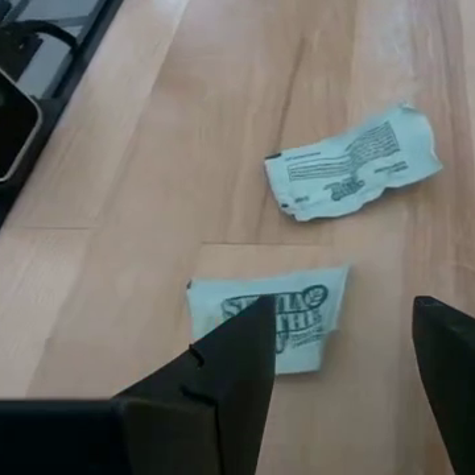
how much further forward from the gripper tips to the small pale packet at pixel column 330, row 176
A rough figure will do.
55 mm
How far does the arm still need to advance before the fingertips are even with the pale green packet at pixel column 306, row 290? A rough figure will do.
23 mm
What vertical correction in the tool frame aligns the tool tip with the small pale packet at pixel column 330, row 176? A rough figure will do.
up: 23 mm
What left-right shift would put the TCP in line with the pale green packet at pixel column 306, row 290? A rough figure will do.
left: 9 mm
